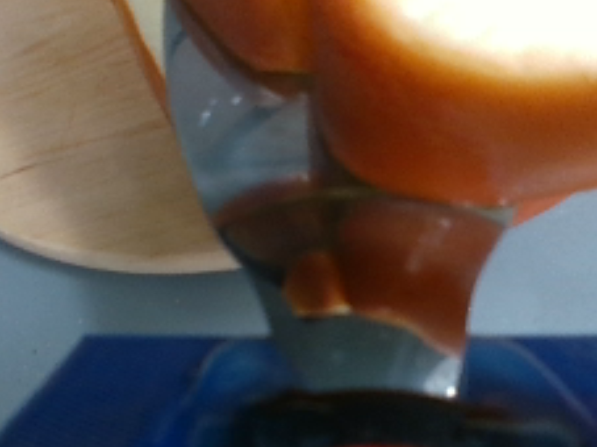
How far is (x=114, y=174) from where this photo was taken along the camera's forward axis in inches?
6.86

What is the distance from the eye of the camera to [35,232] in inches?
6.69

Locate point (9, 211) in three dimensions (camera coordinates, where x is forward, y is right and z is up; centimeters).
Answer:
(17.2, -6.2, 0.3)

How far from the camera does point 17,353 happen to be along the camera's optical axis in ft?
0.58

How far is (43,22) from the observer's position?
0.19 m

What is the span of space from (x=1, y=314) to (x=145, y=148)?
5.0 centimetres

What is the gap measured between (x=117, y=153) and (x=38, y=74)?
0.093ft

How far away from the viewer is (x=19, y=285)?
18.1 centimetres

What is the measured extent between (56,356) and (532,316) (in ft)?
0.34

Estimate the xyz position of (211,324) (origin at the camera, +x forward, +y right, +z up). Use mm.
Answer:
(176, -19, -22)

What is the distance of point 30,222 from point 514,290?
4.16 inches

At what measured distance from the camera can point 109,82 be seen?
183 millimetres

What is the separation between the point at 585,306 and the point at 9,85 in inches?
5.39

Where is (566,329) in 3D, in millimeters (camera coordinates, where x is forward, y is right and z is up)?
(172, 57, -23)

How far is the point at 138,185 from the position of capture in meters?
0.17

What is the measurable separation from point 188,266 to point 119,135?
3.5cm

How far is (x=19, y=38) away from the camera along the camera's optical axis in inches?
7.44

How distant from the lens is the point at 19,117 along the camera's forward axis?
0.592 feet
